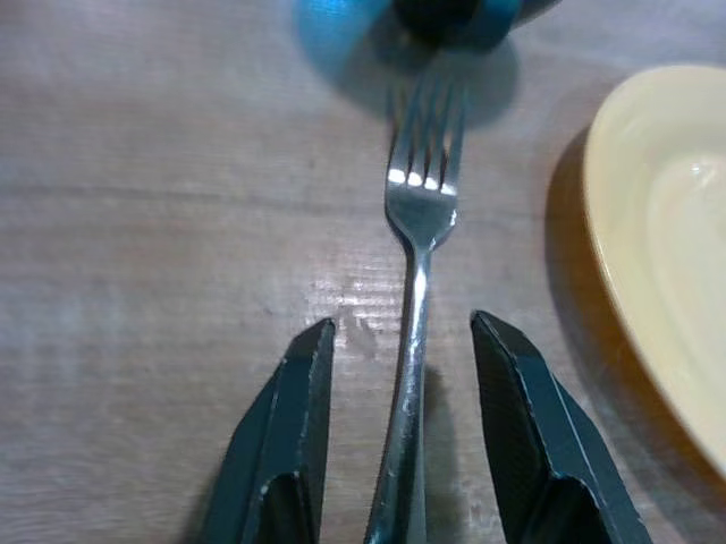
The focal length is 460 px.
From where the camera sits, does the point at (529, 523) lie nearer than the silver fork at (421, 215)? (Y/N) Y.
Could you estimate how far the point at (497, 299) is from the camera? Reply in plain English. The camera's distance to the point at (497, 299) comes out to 14.1 cm.
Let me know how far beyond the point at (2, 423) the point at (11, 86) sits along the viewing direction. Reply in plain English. The point at (11, 86) sits deeper in the scene than the point at (2, 423), by 3.0 cm.
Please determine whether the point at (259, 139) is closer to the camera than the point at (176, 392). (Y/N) N.
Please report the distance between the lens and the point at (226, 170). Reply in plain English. Along the camera's viewing axis, the point at (226, 170) is 13.5 cm out.
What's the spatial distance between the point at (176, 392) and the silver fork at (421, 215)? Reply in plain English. The Euclidean distance from the point at (176, 392) to the silver fork at (421, 215) measures 8.4 cm.
